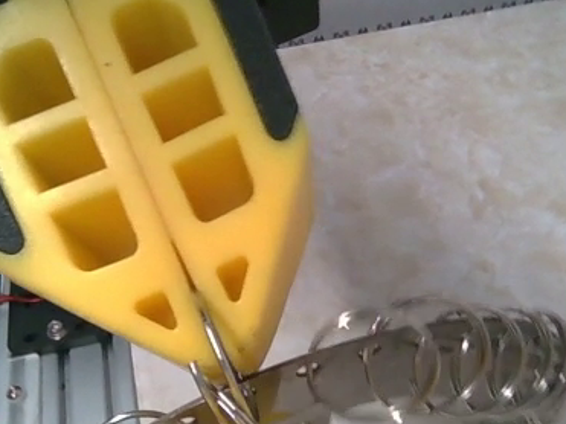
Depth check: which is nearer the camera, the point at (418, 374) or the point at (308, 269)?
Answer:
the point at (418, 374)
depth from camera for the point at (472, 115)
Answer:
~58.4 centimeters
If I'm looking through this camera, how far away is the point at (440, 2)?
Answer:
~79.4 centimeters
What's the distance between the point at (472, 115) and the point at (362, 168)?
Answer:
~13.4 centimeters
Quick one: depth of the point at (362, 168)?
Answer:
~53.3 centimeters
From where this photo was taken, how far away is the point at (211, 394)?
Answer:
~8.9 centimeters
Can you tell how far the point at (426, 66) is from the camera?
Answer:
~65.3 centimeters
